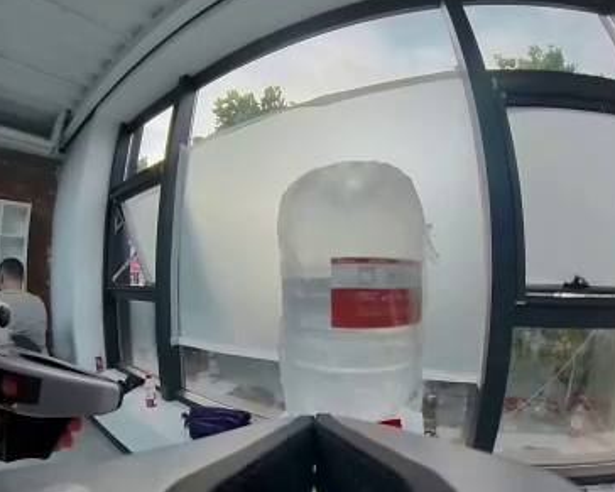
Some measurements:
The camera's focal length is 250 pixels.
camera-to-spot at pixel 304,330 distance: 35.9 cm
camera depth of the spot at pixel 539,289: 68.1 cm
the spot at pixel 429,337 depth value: 81.7 cm
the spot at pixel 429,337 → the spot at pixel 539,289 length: 42.6 cm
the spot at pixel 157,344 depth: 133.0 cm
